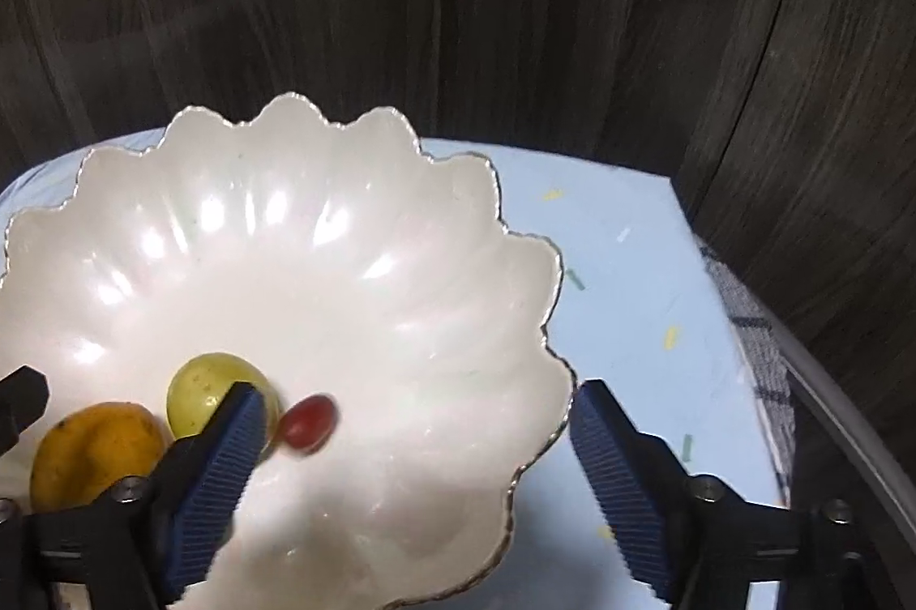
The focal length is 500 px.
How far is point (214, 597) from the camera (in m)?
0.146
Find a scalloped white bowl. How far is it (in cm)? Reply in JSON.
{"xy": [361, 267], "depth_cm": 26.8}
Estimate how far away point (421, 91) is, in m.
0.623
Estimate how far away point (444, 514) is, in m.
0.159
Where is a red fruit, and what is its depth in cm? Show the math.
Location: (308, 424)
Edge pixels: (289, 408), (330, 435)
Size in pixels = sqrt((330 - 289)^2 + (435 - 408)^2) = 49 px
True size: about 2.0 cm
Depth = focal length * true size / size in pixels = 500 * 2.0 / 49 = 20.4 cm
